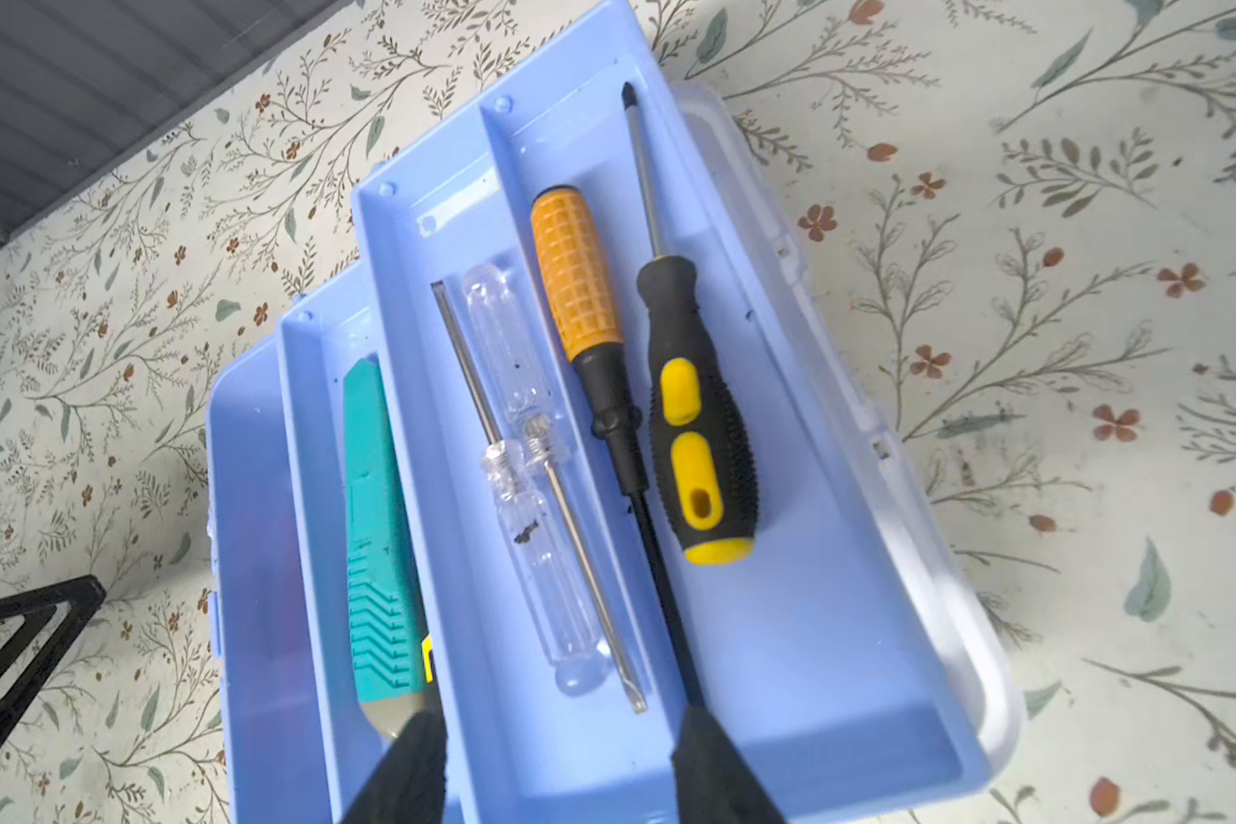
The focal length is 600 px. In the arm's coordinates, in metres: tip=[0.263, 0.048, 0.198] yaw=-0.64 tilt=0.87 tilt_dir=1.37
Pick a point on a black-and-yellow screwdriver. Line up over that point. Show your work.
Black-and-yellow screwdriver: at (700, 438)
Where the gripper would land: (688, 682)
Error right in the picture ≈ 0.013 m
Error up in the picture ≈ 0.057 m
Picture right, in the arm's axes = (cos(yaw), sin(yaw)) = (cos(-0.64), sin(-0.64)) = (0.802, -0.597)
Picture up, in the arm's axes = (-sin(yaw), cos(yaw)) = (0.597, 0.802)
Move = error right × picture right + error up × picture up = 0.013 × (0.802, -0.597) + 0.057 × (0.597, 0.802) = (0.044, 0.038) m
New position = tip + move = (0.263, 0.048) + (0.044, 0.038) = (0.307, 0.086) m
Distance to move = √(0.044² + 0.038²) = 0.058 m
Lined up before moving (within 0.02 m)? 0.058 ≥ 0.02, so no
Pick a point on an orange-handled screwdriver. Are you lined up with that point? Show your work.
Orange-handled screwdriver: at (576, 273)
Where the gripper would land: (688, 682)
Error right in the picture ≈ -0.022 m
Error up in the picture ≈ 0.112 m
Picture right, in the arm's axes = (cos(yaw), sin(yaw)) = (cos(-0.64), sin(-0.64)) = (0.802, -0.597)
Picture up, in the arm's axes = (-sin(yaw), cos(yaw)) = (0.597, 0.802)
Move = error right × picture right + error up × picture up = -0.022 × (0.802, -0.597) + 0.112 × (0.597, 0.802) = (0.049, 0.103) m
New position = tip + move = (0.263, 0.048) + (0.049, 0.103) = (0.312, 0.151) m
Distance to move = √(0.049² + 0.103²) = 0.114 m
Lined up (within 0.02 m)? 0.114 ≥ 0.02, so no
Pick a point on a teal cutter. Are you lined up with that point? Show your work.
Teal cutter: at (377, 549)
Where the gripper would land: (688, 682)
Error right in the picture ≈ -0.136 m
Error up in the picture ≈ 0.039 m
Picture right, in the arm's axes = (cos(yaw), sin(yaw)) = (cos(-0.64), sin(-0.64)) = (0.802, -0.597)
Picture up, in the arm's axes = (-sin(yaw), cos(yaw)) = (0.597, 0.802)
Move = error right × picture right + error up × picture up = -0.136 × (0.802, -0.597) + 0.039 × (0.597, 0.802) = (-0.086, 0.112) m
New position = tip + move = (0.263, 0.048) + (-0.086, 0.112) = (0.177, 0.160) m
Distance to move = √((-0.086)² + 0.112²) = 0.141 m
Lined up (within 0.02 m)? 0.141 ≥ 0.02, so no
